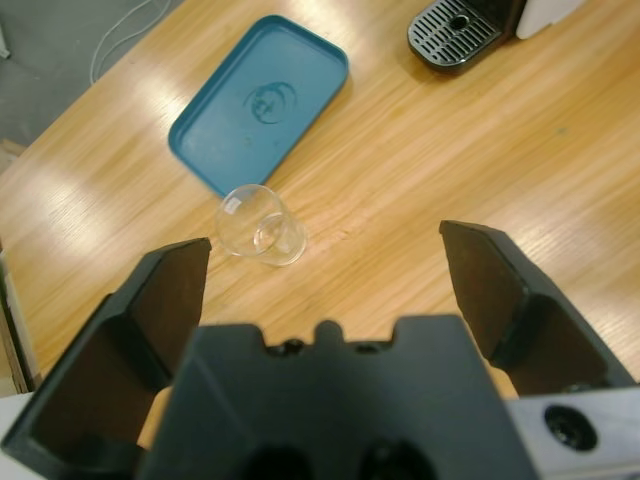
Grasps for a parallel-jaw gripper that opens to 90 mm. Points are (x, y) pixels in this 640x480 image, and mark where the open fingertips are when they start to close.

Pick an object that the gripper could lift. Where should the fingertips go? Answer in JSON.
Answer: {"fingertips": [[268, 211], [282, 187]]}

